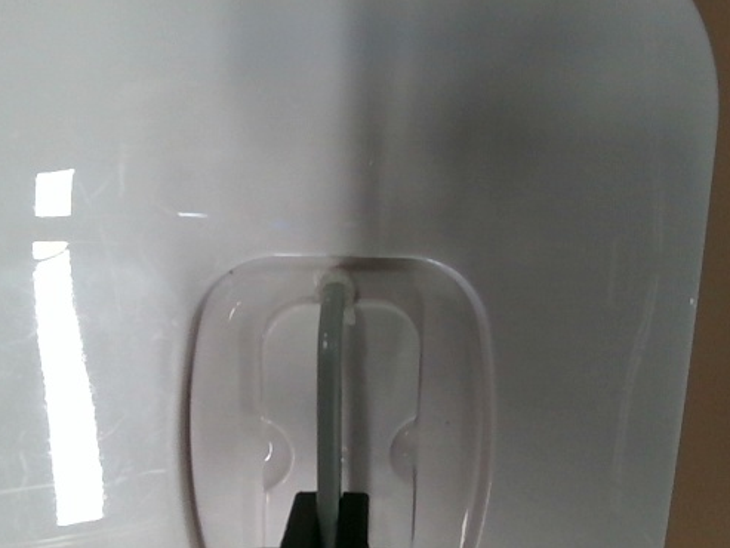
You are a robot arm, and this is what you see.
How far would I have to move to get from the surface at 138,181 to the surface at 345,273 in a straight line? A straight line from the surface at 138,181 to the surface at 345,273 would be 77 mm long.
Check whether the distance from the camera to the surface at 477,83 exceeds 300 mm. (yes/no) no
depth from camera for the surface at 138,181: Judging by eye, the surface at 138,181 is 195 mm from the camera.
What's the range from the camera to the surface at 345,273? The camera is separated from the surface at 345,273 by 205 mm.
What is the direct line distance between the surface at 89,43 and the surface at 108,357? The distance separating the surface at 89,43 and the surface at 108,357 is roughly 103 mm.
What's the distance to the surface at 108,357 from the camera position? The surface at 108,357 has a depth from the camera of 198 mm.
